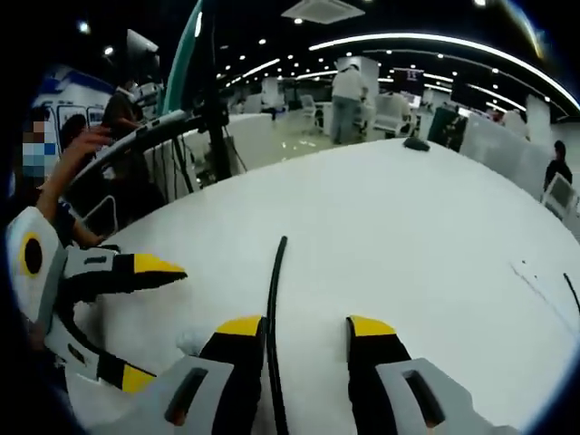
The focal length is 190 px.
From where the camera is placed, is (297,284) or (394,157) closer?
(297,284)

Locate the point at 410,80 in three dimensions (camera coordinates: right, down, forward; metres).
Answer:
(2.151, -2.764, 2.366)

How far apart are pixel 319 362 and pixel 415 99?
4.106 metres

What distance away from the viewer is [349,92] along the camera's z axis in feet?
8.941

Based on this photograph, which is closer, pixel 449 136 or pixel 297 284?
pixel 297 284

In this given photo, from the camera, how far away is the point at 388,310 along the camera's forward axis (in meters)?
0.124

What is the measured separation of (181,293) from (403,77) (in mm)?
4331

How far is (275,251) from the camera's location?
7.20 inches

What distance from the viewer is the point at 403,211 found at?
22.5cm

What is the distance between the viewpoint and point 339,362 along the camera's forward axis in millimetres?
98

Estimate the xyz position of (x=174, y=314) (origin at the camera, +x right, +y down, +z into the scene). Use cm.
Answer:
(-10.4, 7.5, 12.6)

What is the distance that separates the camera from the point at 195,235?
0.684ft

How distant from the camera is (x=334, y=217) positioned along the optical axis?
0.221 m

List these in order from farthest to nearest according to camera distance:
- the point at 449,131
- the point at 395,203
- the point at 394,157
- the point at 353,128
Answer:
the point at 353,128 > the point at 449,131 > the point at 394,157 > the point at 395,203

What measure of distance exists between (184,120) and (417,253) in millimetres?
411

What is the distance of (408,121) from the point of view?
2.358m

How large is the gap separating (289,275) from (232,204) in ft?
0.489

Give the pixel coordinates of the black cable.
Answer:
[274, 290]
